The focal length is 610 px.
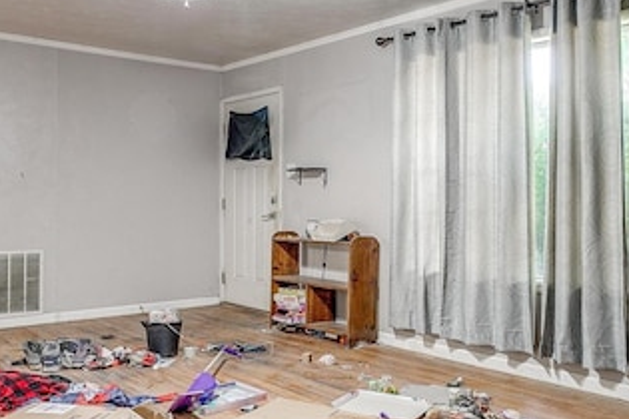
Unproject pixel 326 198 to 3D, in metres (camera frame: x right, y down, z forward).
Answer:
(0.11, -0.10, 5.54)

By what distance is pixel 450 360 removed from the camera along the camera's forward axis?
14.5ft

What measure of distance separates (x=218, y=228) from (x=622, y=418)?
14.8 ft

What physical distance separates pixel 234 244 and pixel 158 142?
1.33 m

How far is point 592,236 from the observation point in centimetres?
354

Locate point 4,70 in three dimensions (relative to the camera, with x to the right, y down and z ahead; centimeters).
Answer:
(-272, -122, 540)

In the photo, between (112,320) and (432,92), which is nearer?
(432,92)

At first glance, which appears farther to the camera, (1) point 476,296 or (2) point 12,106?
(2) point 12,106

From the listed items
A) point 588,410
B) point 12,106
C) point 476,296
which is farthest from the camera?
point 12,106

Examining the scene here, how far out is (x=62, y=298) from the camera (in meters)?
5.72

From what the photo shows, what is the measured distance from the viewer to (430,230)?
4.51m

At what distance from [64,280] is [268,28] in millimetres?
2972

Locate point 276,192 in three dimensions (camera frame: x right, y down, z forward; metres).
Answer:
(-0.38, -0.17, 6.13)

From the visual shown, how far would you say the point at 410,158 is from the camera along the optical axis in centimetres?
464

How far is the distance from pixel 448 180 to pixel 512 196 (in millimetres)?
540

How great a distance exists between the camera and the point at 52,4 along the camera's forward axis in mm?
4561

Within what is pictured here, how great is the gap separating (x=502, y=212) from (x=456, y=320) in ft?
2.76

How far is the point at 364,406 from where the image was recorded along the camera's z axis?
3.38 meters

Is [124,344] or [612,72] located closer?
[612,72]

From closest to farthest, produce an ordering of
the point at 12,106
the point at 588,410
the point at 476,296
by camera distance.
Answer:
the point at 588,410 → the point at 476,296 → the point at 12,106

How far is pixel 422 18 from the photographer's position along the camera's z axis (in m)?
4.72

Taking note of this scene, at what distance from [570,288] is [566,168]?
714 millimetres

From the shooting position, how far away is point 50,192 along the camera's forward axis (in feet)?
18.6
